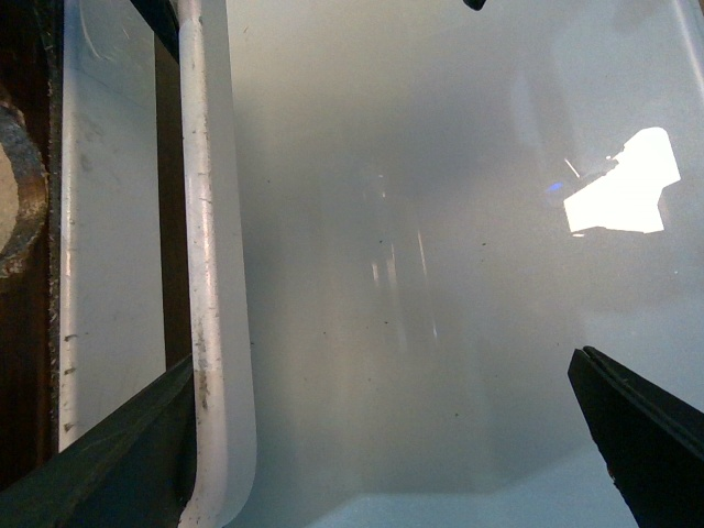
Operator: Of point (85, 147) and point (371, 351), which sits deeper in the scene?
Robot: Point (371, 351)
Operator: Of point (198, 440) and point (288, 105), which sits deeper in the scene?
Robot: Point (288, 105)
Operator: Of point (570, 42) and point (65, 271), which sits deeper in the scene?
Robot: Point (570, 42)
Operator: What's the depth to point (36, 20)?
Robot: 10.4 centimetres
